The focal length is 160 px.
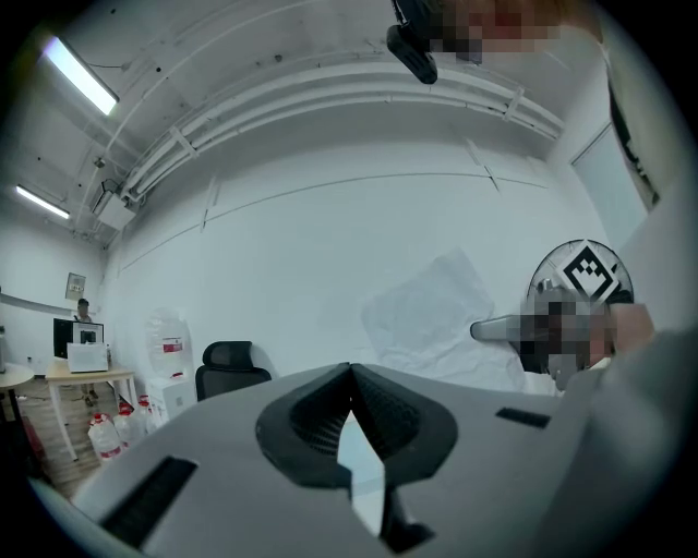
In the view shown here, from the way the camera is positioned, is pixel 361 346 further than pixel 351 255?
No

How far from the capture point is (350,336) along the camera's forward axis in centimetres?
83.4

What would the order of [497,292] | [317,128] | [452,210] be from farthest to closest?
[317,128] → [452,210] → [497,292]

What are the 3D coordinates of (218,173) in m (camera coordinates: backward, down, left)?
(-1.303, -1.132, 1.384)

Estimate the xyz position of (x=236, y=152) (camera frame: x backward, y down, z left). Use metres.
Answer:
(-1.349, -1.430, 1.256)

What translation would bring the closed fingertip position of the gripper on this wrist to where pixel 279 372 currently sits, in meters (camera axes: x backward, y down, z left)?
(-0.720, 0.475, 0.402)

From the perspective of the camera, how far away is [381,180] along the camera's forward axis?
1.016m

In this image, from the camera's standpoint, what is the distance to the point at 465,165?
0.986 m

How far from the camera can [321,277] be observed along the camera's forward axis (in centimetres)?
92.0

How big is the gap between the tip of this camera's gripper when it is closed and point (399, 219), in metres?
0.975

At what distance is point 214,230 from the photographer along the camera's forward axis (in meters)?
1.114

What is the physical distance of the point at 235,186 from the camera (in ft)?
3.945

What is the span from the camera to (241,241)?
3.436 ft

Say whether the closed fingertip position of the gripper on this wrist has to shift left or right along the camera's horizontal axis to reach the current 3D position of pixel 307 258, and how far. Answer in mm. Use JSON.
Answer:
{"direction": "left", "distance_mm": 255}

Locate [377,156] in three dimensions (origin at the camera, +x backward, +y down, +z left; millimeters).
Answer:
(-1077, -945, -221)

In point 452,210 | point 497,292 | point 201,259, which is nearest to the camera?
point 497,292

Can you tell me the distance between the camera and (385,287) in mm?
864

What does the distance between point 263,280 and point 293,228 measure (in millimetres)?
386

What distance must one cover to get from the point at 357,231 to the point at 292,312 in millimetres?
599

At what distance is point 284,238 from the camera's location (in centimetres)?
100.4

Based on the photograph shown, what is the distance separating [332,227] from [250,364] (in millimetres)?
909

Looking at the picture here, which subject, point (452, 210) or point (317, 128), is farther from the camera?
point (317, 128)

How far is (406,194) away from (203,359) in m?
1.611

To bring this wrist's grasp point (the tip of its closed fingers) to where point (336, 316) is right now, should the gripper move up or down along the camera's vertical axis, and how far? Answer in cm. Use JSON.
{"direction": "down", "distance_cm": 14.3}

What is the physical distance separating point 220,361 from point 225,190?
1451 mm

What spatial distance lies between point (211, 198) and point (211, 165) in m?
0.678

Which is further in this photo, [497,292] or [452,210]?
[452,210]
